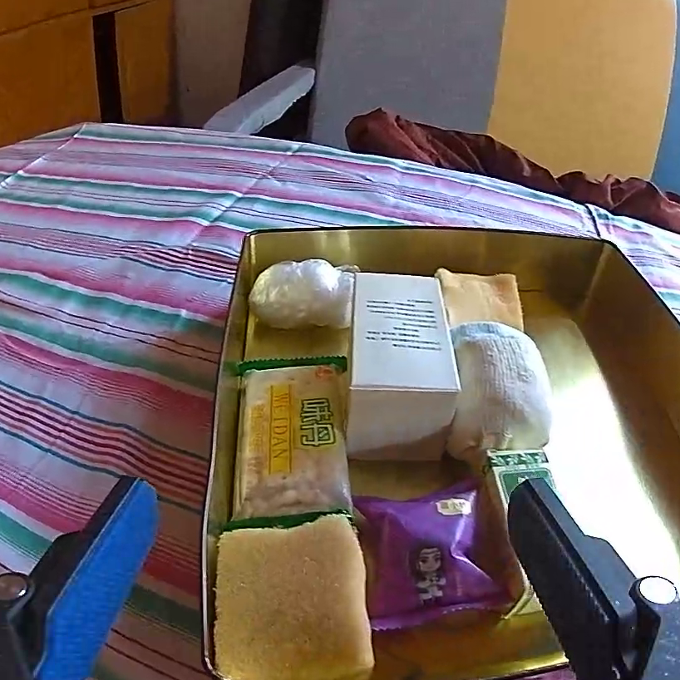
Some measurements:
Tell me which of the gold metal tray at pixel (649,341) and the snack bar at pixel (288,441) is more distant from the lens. That would be the gold metal tray.
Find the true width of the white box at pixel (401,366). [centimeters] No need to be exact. 5 centimeters, roughly.
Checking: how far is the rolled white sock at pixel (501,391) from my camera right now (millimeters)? I'd estimate 236 millimeters.
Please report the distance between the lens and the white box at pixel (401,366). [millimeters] 236 millimeters from the camera.
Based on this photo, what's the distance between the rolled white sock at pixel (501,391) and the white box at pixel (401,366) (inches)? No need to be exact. My estimate is 2 inches.
